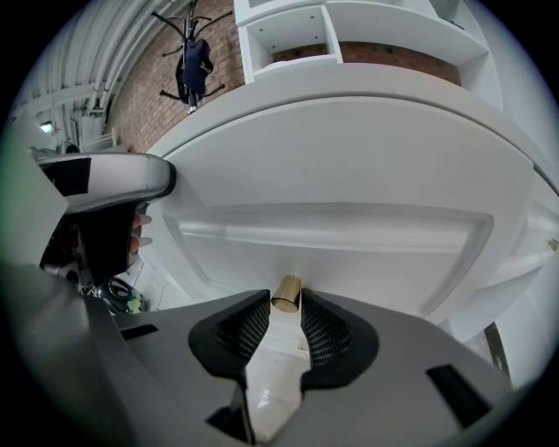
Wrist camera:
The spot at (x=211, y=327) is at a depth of 0.05 meters.
